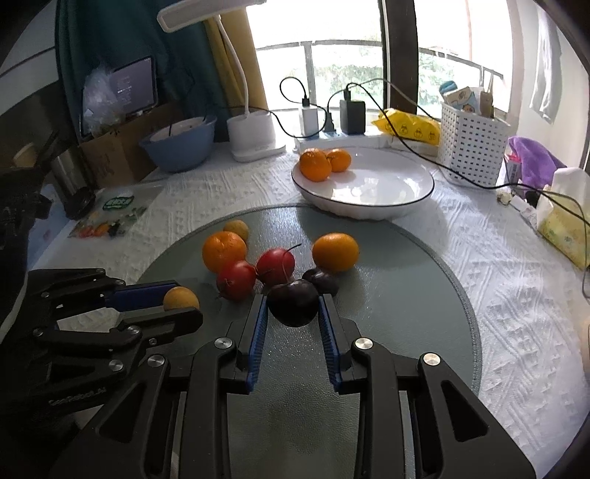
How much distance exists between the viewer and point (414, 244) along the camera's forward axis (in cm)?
19.8

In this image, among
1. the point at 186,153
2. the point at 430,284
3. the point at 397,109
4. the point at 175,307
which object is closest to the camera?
the point at 175,307

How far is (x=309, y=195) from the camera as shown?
225mm

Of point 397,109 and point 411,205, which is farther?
point 397,109

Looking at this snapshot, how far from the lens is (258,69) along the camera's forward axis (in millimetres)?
352

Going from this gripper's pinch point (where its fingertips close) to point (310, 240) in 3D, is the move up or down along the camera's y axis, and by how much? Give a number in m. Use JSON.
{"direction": "up", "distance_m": 0.037}

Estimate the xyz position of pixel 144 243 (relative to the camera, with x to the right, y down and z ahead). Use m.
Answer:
(-0.189, 0.003, 0.247)

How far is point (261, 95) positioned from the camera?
396 millimetres

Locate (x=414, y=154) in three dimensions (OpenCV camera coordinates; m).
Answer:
(0.227, -0.160, 0.356)

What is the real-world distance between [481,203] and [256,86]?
44.7 cm

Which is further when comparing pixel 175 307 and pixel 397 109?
pixel 397 109

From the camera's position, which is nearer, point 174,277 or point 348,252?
point 348,252

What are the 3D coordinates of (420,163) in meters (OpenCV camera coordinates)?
(0.223, -0.135, 0.331)

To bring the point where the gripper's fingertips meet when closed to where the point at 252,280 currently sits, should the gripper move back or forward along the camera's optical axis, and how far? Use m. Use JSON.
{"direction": "forward", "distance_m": 0.039}

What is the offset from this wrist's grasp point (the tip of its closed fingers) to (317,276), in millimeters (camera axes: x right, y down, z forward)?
(17, -12, 27)

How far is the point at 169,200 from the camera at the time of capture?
0.32 meters

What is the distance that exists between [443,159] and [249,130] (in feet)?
1.15

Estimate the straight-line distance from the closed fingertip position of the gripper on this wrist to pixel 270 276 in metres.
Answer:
0.04

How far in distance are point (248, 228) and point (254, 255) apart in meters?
0.04

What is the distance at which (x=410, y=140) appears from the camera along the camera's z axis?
35.6 centimetres

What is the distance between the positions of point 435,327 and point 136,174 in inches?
21.32

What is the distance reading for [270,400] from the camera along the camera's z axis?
11.5cm

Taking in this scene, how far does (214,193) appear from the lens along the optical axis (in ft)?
1.03

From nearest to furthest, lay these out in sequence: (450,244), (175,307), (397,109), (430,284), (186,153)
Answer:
(175,307), (430,284), (450,244), (186,153), (397,109)

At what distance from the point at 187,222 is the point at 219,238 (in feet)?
0.36

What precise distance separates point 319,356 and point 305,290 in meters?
0.06

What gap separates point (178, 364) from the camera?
0.07m
